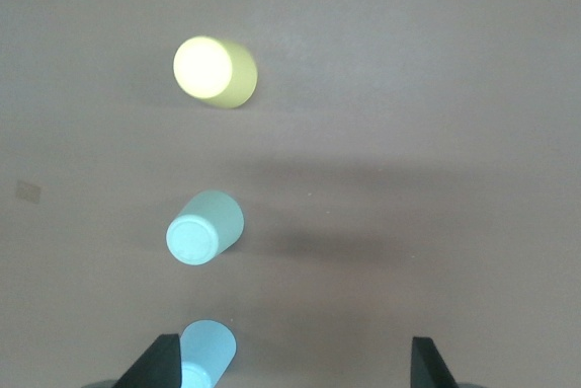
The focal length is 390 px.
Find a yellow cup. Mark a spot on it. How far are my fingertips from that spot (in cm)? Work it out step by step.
Where the fingertips would meet: at (300, 345), depth ≈ 16.4 cm
Yellow cup: at (215, 70), depth ≈ 36.8 cm
Ahead = object depth - fingertip depth = 36.8 - 16.4 = 20.4 cm
Right of the fingertips ≈ -9.4 cm
Down from the fingertips ≈ -18.5 cm
Total distance = √(ahead² + right² + down²) = √(20.4² + (-9.4)² + (-18.5)²) = 29.1 cm
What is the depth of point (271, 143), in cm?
47.0
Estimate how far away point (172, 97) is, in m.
0.459
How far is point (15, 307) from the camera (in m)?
0.525
